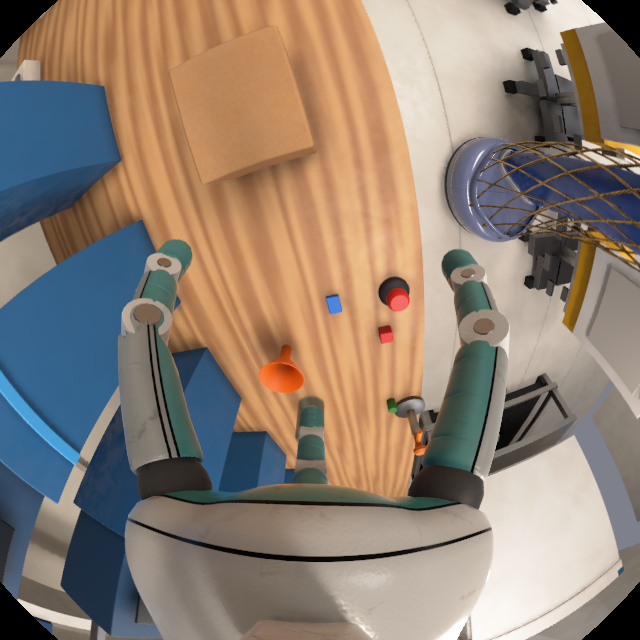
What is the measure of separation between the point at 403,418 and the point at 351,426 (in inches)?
7.23

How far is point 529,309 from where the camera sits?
147.1 cm

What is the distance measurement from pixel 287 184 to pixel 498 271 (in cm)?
153.9

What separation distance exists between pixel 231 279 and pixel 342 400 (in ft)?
1.54

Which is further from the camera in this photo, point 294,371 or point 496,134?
point 496,134

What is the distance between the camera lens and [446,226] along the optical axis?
1.19 m

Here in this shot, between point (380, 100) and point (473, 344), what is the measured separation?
450 millimetres

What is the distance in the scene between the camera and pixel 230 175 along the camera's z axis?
0.29m

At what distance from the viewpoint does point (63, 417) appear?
0.624ft

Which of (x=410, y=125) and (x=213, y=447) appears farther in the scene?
(x=410, y=125)

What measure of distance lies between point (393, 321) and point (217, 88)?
0.55 m

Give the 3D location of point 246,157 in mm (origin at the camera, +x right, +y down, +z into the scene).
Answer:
(-93, -205, 259)

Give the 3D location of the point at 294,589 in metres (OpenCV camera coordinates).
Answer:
(-0.003, 0.028, 0.015)

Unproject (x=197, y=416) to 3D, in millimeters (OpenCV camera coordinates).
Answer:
(-285, 224, 501)

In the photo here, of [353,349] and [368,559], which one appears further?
[353,349]

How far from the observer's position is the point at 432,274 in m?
1.36

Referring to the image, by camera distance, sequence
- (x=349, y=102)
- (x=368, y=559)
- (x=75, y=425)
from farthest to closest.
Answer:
(x=349, y=102)
(x=75, y=425)
(x=368, y=559)

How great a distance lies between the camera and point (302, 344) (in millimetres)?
597

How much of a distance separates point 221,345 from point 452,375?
61.8cm

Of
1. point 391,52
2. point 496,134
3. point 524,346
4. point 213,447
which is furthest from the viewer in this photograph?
point 524,346

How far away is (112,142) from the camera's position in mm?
293

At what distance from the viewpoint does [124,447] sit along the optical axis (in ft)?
1.20

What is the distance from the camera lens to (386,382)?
67.3cm
